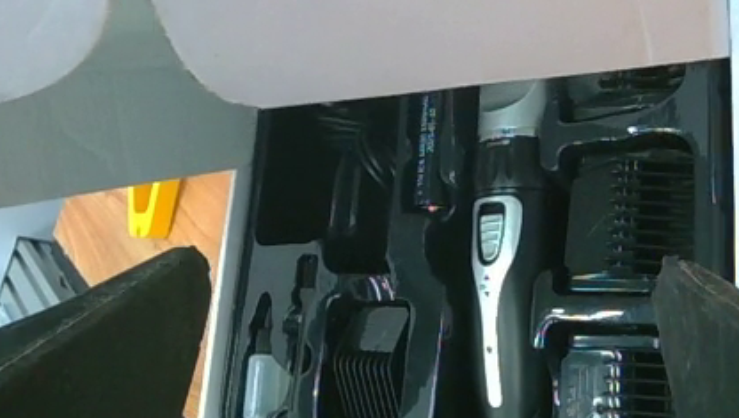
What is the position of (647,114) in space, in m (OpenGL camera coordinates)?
(0.087, 0.029, -0.228)

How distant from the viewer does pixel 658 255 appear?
8.74 inches

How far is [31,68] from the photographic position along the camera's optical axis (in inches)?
4.11

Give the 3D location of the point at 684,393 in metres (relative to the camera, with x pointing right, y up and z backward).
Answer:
(0.053, -0.031, -0.124)

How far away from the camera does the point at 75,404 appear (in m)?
0.105

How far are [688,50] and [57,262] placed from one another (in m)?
0.680

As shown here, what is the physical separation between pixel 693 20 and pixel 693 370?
0.116 m

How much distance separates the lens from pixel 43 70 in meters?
0.105

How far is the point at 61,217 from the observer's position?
76.9 cm

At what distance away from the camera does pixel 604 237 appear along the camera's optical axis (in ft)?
0.766

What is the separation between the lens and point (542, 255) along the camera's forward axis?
0.251 meters

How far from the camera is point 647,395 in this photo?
0.721 feet

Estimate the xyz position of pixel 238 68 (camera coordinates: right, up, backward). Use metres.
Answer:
(-0.020, 0.022, -0.120)

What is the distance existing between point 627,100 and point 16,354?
0.629 ft

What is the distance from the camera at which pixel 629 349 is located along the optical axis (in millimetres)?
224
